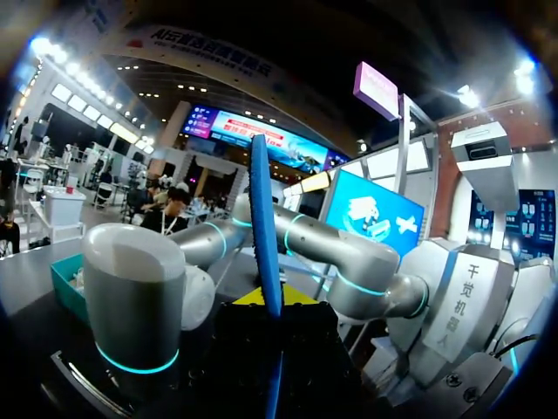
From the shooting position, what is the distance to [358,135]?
5029 mm

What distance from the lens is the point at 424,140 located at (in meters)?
2.080

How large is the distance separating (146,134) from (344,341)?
7885 millimetres

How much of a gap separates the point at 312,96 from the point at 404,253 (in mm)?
5222

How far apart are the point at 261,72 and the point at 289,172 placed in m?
3.702

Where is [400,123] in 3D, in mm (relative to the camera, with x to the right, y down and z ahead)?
(1587, -1164, 1786)

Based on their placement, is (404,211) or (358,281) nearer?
(358,281)

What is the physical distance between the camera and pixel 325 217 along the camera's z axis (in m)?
1.508

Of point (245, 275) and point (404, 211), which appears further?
point (245, 275)

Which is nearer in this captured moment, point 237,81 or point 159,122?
point 237,81

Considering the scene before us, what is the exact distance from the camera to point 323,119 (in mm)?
5105

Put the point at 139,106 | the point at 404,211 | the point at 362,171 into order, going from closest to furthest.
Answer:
the point at 404,211, the point at 362,171, the point at 139,106

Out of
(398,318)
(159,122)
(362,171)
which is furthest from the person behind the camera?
(159,122)

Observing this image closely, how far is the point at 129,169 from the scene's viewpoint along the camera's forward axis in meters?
4.384

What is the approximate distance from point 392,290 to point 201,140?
7203mm

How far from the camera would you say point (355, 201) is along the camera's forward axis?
59.11 inches

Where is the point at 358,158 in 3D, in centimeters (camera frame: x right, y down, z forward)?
(197.8, -134.8, 406.4)

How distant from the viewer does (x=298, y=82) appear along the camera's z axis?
462.4 centimetres

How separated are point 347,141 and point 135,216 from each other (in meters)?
5.925

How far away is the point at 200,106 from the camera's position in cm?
581.7

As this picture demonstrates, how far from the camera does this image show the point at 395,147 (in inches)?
104.68

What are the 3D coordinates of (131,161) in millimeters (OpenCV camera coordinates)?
(-4770, -1714, 4435)

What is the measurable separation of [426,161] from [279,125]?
5281 mm
